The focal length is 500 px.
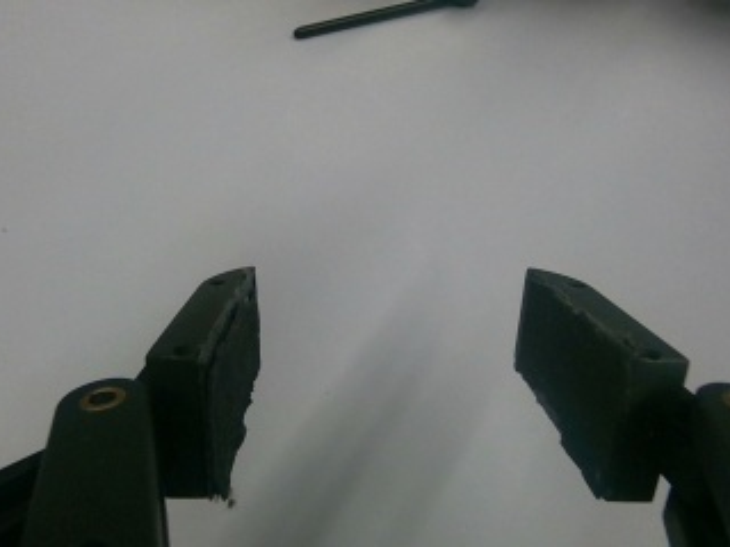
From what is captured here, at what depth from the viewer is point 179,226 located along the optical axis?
0.20 meters

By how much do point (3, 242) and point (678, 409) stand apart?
22.4 centimetres

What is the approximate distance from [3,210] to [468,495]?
0.686ft

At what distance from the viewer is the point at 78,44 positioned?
253 millimetres

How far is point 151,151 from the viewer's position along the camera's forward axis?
219 mm

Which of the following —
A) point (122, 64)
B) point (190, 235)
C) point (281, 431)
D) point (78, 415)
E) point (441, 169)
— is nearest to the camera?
point (78, 415)

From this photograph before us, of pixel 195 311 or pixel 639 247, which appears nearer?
pixel 195 311

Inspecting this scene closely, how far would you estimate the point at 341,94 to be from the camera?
0.25 m

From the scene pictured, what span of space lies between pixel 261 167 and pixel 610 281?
0.507 ft

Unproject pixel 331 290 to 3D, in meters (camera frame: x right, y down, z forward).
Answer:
(-0.013, 0.007, 0.190)

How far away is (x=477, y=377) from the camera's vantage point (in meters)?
0.18

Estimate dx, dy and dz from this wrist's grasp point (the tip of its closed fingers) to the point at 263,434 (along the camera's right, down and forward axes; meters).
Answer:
(-0.039, 0.045, 0.047)

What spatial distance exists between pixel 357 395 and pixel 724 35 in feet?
1.02

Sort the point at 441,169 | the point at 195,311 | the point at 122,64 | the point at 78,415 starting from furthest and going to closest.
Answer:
the point at 122,64 → the point at 441,169 → the point at 195,311 → the point at 78,415

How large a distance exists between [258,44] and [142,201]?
0.380 ft

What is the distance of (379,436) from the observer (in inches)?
6.44

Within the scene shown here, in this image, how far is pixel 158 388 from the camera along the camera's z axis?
0.07 meters

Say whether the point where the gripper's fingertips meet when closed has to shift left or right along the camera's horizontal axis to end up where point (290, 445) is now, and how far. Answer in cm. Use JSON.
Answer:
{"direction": "left", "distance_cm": 2.9}

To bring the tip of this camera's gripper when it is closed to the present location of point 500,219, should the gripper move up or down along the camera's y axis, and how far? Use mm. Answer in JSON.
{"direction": "up", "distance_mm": 31}

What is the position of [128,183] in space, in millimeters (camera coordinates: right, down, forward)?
(-102, -39, 209)

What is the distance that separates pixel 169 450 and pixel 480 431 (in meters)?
0.12

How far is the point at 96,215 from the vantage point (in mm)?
199

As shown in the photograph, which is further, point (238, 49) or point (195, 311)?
point (238, 49)

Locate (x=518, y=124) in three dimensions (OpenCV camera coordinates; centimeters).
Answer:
(7.6, -7.4, 24.6)

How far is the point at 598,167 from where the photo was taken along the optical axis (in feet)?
0.77

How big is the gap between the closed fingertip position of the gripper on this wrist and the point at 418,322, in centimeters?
7.5

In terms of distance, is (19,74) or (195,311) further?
(19,74)
